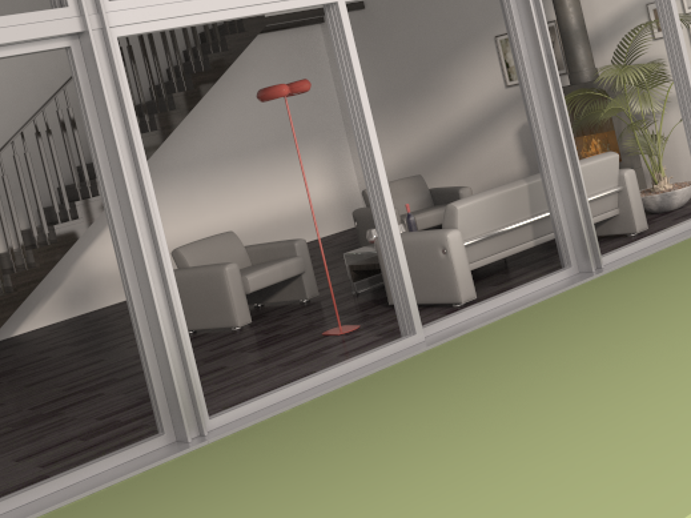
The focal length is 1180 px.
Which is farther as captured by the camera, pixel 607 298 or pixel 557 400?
pixel 607 298

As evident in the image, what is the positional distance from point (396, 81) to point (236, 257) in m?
4.81

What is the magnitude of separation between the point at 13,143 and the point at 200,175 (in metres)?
2.80

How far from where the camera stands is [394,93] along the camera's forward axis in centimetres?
1443

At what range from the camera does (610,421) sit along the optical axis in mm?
4968

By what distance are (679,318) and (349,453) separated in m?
2.07

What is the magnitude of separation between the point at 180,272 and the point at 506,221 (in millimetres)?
2876

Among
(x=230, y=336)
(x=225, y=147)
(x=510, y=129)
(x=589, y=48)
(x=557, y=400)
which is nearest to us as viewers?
(x=557, y=400)

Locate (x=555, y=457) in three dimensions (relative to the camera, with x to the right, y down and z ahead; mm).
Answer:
(826, 772, 4706)

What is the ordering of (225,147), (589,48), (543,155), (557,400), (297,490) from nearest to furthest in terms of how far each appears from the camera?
(297,490) → (557,400) → (543,155) → (589,48) → (225,147)

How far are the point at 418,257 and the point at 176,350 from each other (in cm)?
253

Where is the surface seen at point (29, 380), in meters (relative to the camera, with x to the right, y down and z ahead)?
(-2.50, 0.95, 9.68)

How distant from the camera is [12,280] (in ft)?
38.5

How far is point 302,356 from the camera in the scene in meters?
7.92

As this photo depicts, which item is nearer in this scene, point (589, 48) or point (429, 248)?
point (429, 248)

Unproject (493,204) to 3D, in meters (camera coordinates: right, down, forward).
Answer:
(1.06, -0.39, 8.40)

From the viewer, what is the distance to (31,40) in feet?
19.6

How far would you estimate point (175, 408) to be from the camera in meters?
6.34

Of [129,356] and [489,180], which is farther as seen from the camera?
[489,180]

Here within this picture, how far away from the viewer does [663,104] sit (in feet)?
37.1

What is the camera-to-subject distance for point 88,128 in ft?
20.3

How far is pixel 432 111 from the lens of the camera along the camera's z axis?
13977mm

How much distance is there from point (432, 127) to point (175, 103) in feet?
10.3
